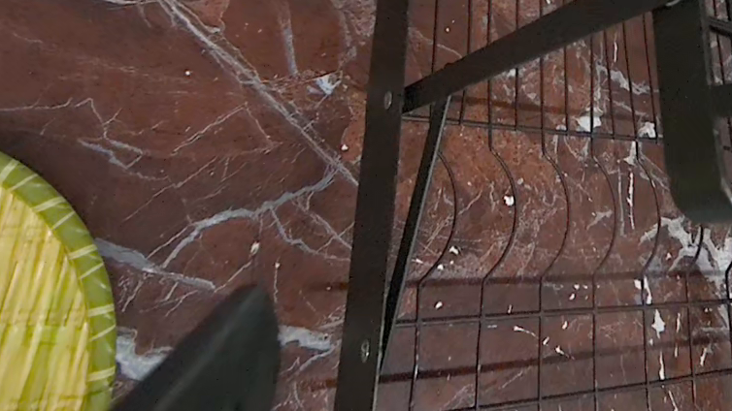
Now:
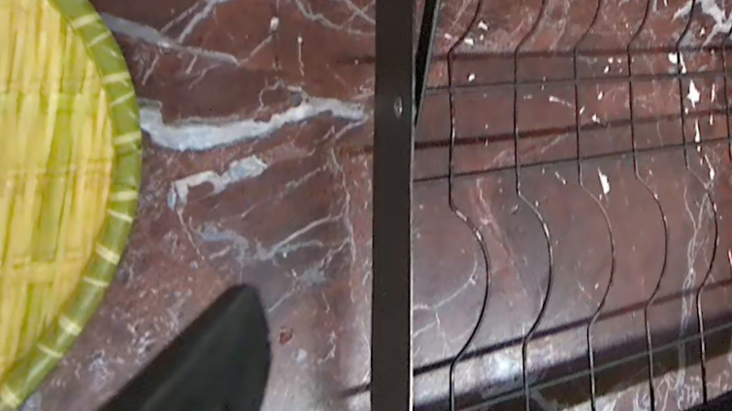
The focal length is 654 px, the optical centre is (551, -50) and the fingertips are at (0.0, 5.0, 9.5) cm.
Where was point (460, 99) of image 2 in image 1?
[426, 332]
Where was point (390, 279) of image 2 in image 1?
out of view
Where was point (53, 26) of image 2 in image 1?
[52, 256]
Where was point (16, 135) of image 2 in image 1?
out of view
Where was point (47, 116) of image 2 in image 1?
[28, 349]
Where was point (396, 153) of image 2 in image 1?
[359, 397]
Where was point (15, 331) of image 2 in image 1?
out of view
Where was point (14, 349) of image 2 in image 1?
out of view
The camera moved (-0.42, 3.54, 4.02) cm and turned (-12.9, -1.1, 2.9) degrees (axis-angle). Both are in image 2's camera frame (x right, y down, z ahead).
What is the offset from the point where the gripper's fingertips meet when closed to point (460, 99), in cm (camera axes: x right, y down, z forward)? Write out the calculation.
Same point in image 1: (426, 332)
Lens distortion: small, but non-square pixels can throw off triangulation
Depth ≈ 33.0 cm
Right of the camera ≈ -4.6 cm
Down from the camera ≈ 7.0 cm
Offset = (right, down, depth) - fingertips = (-4.6, 7.0, 33.0) - (0.0, 5.0, 9.5) = (-4.6, 2.0, 23.5) cm
Is that point where the fingertips would close? no
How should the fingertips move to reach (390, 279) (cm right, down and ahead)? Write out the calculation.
Same point in image 1: out of view, so can't triangulate
Depth ≈ 24.4 cm
Right of the camera ≈ -6.0 cm
Down from the camera ≈ 11.5 cm
Offset = (right, down, depth) - fingertips = (-6.0, 11.5, 24.4) - (0.0, 5.0, 9.5) = (-6.0, 6.5, 14.9) cm
Is that point where the fingertips would close? no
